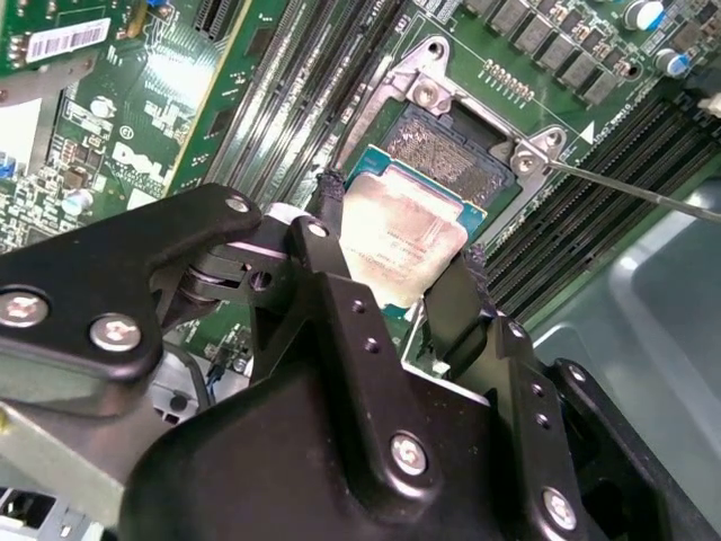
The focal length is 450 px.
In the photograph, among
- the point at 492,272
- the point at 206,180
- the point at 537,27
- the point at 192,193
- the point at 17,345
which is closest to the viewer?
the point at 17,345

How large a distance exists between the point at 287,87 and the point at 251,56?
19 mm

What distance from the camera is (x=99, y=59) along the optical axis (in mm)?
157

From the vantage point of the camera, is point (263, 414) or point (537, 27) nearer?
point (263, 414)

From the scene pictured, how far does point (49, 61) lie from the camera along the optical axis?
10.8cm

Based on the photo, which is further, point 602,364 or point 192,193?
point 602,364

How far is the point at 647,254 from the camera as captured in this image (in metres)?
0.189

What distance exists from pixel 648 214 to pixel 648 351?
56 mm

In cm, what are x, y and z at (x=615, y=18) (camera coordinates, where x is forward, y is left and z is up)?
(14.4, -8.4, 8.1)

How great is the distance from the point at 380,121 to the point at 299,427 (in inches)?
5.01

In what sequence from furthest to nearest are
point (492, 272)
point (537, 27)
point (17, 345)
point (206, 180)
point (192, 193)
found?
point (492, 272) → point (206, 180) → point (537, 27) → point (192, 193) → point (17, 345)

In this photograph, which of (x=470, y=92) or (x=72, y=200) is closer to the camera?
(x=470, y=92)

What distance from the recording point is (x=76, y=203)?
18.2cm

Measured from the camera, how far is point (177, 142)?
17.4 cm

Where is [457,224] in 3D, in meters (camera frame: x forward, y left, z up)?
(0.145, -0.032, 0.014)

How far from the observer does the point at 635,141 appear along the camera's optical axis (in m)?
0.164

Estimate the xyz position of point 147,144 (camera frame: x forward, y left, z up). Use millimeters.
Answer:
(175, 83, 49)

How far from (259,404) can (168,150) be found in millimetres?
143

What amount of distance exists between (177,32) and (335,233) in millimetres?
99

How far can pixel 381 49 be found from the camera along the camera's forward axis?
15.0 centimetres

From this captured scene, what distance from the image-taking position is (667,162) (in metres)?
0.167

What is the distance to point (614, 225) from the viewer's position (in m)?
0.185

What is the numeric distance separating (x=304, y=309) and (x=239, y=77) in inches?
3.66
